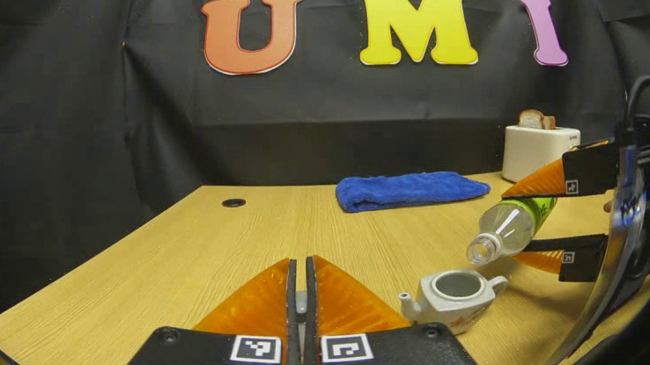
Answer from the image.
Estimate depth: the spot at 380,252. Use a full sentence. The depth of the spot at 380,252 is 14.3 in.
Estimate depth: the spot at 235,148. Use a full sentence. The depth of the spot at 235,148 is 27.4 in.
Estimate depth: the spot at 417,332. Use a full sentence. The depth of the spot at 417,332 is 2.9 in.
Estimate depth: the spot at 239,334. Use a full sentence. The depth of the spot at 239,334 is 3.2 in.
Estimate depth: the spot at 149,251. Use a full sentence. The depth of the spot at 149,251 is 13.1 in.
